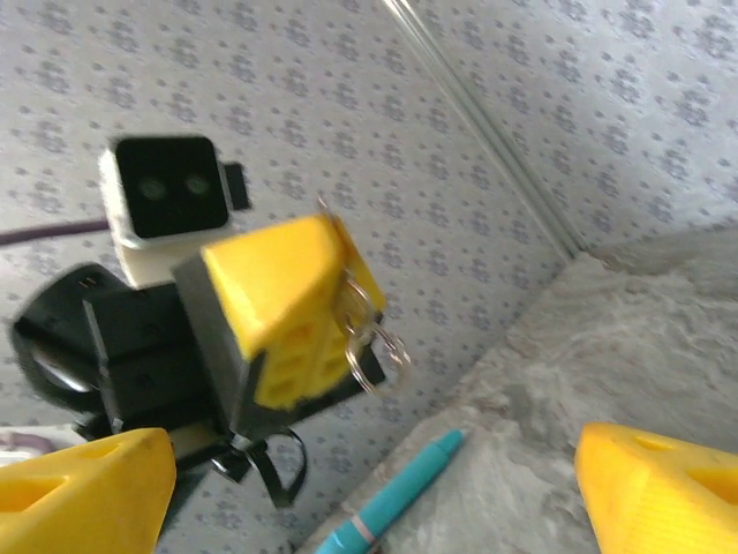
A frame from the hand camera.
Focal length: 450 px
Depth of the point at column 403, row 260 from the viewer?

0.787 m

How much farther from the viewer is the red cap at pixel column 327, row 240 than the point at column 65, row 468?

not found

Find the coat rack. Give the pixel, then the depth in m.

not in frame

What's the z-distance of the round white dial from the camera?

not in frame

